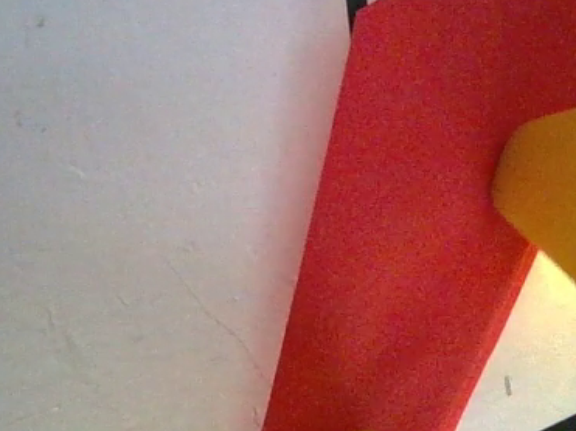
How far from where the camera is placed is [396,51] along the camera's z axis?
0.095 metres

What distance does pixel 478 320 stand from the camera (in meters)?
0.103

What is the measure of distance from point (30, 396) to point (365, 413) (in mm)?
47

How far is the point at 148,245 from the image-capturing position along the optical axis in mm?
80

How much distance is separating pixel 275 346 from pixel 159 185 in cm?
2.8

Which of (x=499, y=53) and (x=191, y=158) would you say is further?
(x=499, y=53)

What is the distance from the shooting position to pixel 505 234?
104 mm

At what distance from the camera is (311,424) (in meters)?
0.089

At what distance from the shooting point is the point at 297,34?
0.296 ft

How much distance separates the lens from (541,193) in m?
0.093

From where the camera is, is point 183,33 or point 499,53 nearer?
point 183,33

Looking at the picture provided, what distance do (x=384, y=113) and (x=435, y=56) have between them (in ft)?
0.045

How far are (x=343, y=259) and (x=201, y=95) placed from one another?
0.031 meters

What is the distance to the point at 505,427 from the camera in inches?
4.28

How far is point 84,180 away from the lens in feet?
0.251

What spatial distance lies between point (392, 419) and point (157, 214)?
0.048m

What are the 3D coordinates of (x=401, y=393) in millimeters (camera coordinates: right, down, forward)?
(18, 28, 95)

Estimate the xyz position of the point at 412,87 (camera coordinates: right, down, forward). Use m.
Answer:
(0.020, -0.020, 0.096)

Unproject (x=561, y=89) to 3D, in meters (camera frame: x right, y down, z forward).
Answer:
(0.052, -0.024, 0.112)

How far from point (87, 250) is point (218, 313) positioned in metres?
0.019
